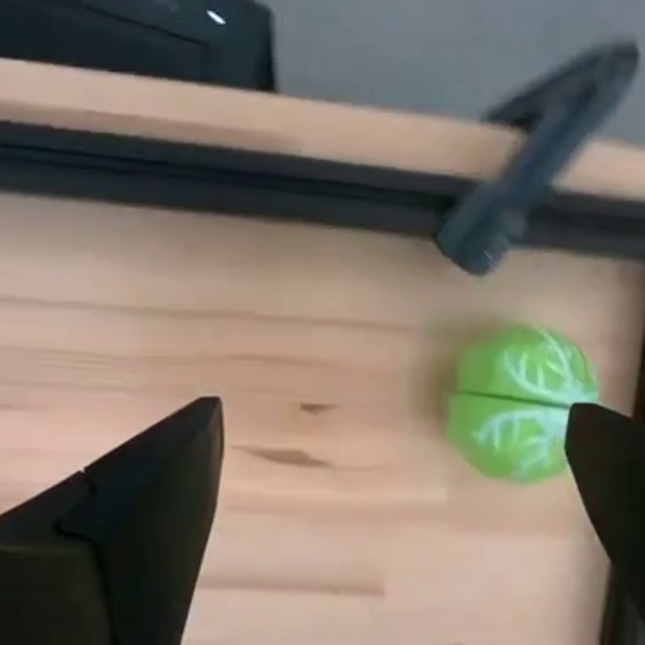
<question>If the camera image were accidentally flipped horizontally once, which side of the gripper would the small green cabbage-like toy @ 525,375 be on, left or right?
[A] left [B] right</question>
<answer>A</answer>
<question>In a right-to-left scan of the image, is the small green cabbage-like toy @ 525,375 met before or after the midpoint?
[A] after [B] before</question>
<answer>B</answer>
